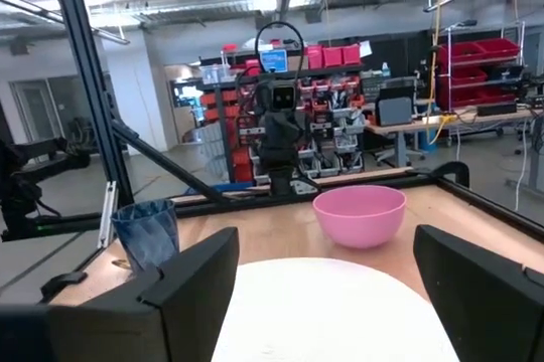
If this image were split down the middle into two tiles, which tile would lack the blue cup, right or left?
right
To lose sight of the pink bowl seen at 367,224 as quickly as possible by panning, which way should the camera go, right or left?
left
